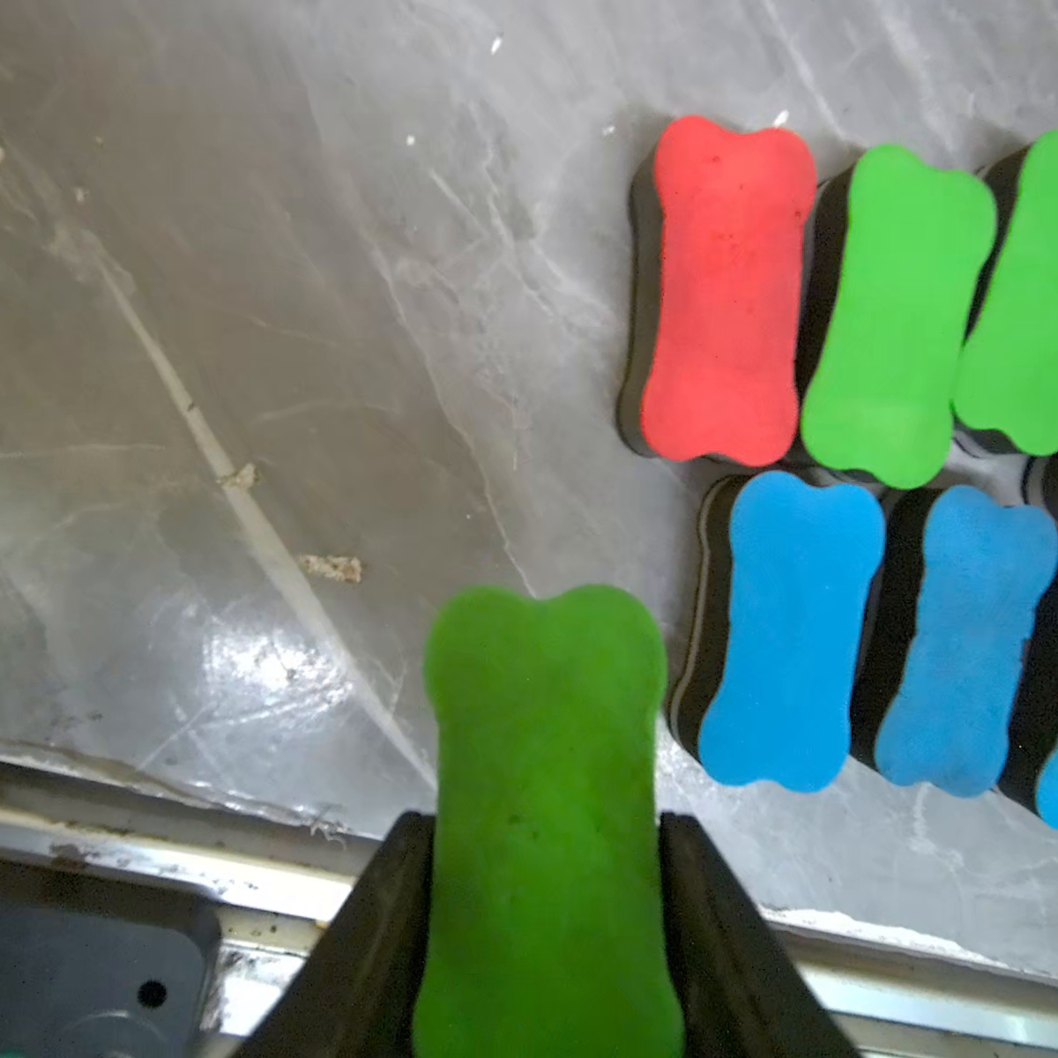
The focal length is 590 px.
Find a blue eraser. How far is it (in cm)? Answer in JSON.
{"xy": [987, 548], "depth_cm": 15.0}
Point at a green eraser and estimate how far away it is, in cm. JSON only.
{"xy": [553, 857], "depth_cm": 8.8}
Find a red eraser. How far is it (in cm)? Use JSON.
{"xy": [735, 185], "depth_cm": 13.3}
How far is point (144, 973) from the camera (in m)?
0.133
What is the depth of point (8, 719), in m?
0.136
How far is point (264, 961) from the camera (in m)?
0.145
